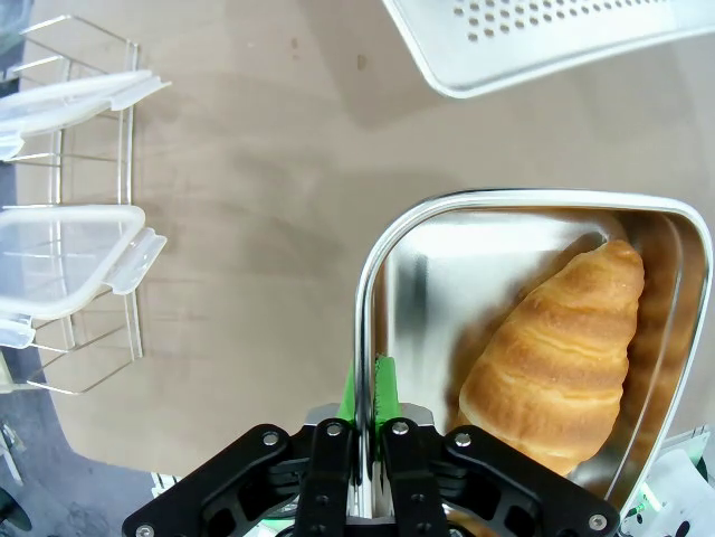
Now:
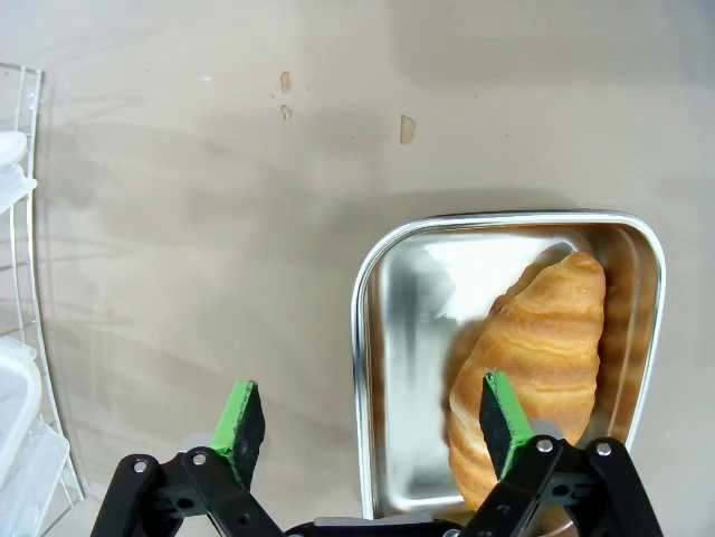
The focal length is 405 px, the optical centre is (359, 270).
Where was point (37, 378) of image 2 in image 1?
[143, 216]
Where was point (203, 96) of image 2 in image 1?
[249, 54]
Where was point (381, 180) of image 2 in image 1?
[349, 89]
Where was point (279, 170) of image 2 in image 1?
[294, 88]
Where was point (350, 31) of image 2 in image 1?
[327, 16]
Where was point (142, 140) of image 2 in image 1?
[212, 79]
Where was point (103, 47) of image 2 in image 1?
[182, 30]
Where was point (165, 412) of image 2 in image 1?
[221, 249]
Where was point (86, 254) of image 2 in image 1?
[172, 149]
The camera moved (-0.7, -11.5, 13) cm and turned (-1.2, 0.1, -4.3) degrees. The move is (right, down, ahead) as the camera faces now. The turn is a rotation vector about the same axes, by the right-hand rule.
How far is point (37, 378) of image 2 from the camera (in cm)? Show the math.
Same point in image 1: (143, 216)
Lens distortion: too large to triangulate
Depth by eye: about 15.0 cm
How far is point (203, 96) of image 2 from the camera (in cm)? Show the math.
Same point in image 1: (249, 54)
Lens distortion: too large to triangulate
Depth by eye: about 16.8 cm
